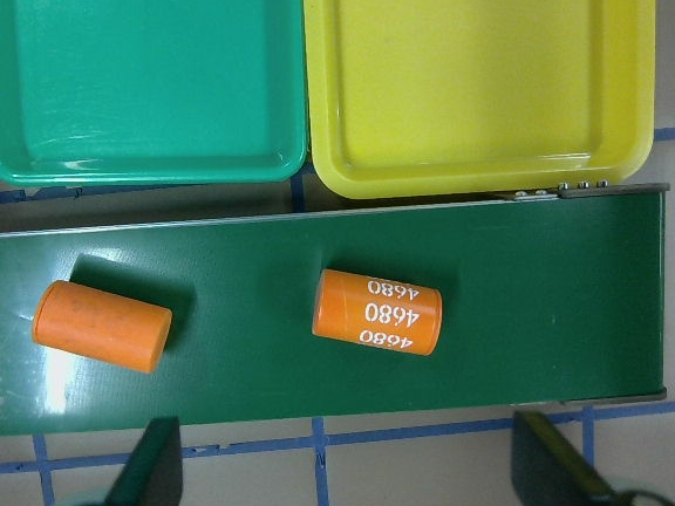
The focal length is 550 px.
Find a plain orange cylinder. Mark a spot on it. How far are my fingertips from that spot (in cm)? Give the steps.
Where the fingertips would meet: pixel (342, 426), depth ≈ 16.0 cm
Plain orange cylinder: pixel (80, 319), depth ≈ 37.3 cm
Forward = object depth − fingertip depth = 37.3 − 16.0 = 21.3 cm
Right of the fingertips ≈ -16.4 cm
Down from the fingertips ≈ 0.3 cm
Distance = √(forward² + right² + down²) = √(21.3² + (-16.4)² + 0.3²) = 26.9 cm
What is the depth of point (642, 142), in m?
0.420
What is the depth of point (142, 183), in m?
0.425
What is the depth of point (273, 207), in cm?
45.4
